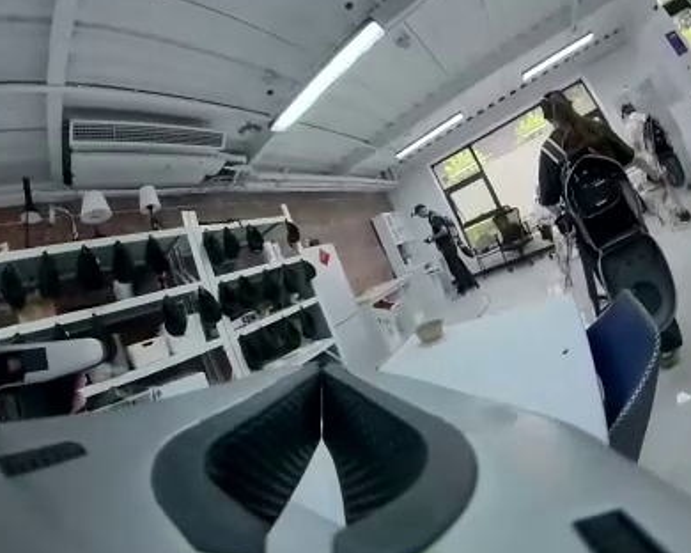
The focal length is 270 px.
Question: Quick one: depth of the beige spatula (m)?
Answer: Beige spatula not found

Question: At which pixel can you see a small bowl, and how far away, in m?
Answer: [429, 328], 0.95 m

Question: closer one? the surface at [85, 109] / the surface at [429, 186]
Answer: surface at [85, 109]

